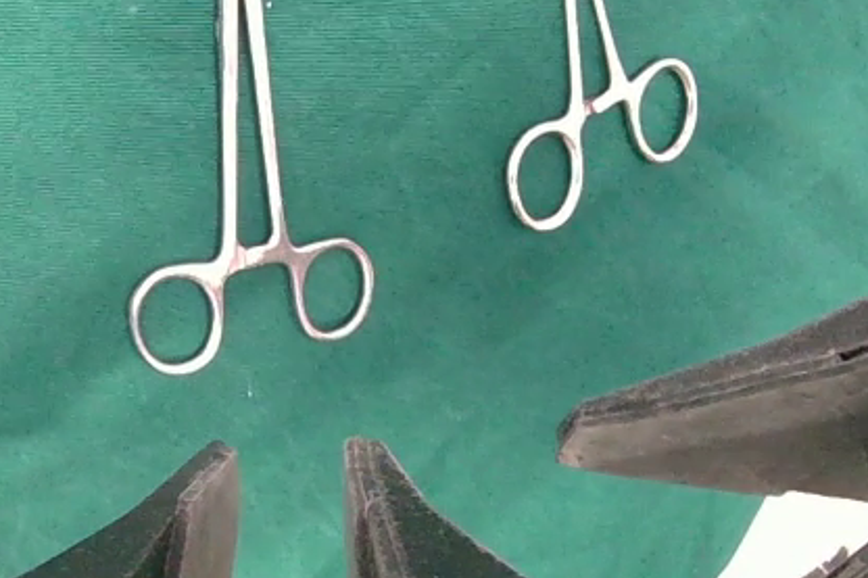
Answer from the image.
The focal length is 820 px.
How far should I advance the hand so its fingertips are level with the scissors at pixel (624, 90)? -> 11.0 centimetres
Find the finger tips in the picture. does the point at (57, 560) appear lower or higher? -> Lower
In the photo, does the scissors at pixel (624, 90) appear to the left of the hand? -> No
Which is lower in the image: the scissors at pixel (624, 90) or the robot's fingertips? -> The robot's fingertips
